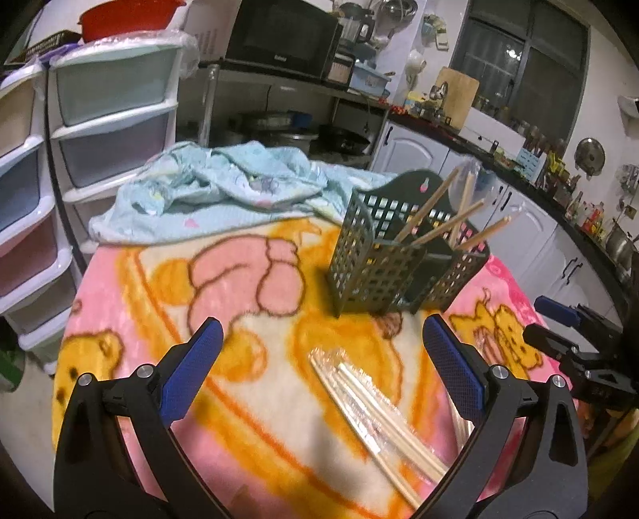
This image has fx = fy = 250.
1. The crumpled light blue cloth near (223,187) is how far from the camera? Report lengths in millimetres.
It's roughly 351 millimetres from the lens.
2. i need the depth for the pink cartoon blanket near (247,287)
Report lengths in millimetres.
267 millimetres.
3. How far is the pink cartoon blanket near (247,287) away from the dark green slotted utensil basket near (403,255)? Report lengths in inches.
6.7 inches
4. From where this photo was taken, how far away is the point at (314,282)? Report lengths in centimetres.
It's about 30.0 centimetres away.
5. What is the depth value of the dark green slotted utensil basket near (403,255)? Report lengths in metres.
Estimated at 0.226 metres.
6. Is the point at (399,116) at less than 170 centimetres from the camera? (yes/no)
yes
